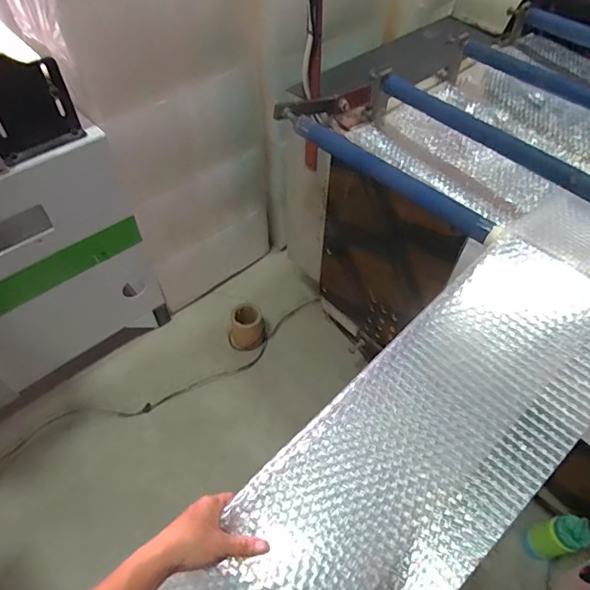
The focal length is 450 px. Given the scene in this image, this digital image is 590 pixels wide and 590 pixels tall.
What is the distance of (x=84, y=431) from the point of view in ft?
4.35

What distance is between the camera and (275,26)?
3.817ft

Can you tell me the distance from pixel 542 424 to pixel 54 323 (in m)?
1.21

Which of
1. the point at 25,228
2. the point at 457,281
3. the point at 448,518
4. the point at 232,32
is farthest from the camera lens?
the point at 232,32

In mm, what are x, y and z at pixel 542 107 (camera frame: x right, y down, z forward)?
(559, -424, 1019)

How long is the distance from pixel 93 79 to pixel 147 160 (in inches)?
8.73

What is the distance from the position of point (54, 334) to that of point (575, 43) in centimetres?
159.0

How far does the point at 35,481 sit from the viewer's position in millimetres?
1200

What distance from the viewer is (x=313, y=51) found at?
90.2 cm

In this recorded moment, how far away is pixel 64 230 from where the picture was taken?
1.09m

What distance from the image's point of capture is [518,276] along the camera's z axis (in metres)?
0.61

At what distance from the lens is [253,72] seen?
1.25 meters

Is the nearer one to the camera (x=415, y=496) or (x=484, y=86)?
(x=415, y=496)

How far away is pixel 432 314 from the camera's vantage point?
590 millimetres

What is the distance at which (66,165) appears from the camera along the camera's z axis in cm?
100.0

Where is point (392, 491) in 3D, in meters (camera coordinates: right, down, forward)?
(0.110, 0.222, 0.510)

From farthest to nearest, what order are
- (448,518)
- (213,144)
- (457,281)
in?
(213,144) > (457,281) > (448,518)

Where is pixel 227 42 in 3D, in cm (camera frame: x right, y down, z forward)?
(-17.2, -64.0, 114.5)

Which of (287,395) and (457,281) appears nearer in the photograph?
(457,281)

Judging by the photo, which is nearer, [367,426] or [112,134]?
[367,426]

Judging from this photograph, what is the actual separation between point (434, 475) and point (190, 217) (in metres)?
1.09

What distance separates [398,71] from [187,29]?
523 millimetres

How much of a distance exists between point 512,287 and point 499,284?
16 mm
